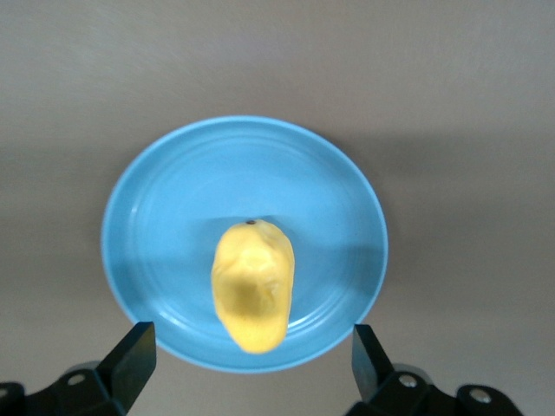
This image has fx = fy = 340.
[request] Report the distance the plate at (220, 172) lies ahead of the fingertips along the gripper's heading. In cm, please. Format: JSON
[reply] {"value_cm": 8.1}
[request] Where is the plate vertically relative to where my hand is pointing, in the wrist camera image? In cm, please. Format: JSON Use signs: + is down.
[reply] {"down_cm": -7.6}
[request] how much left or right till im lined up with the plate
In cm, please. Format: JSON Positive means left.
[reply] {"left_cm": 3.0}
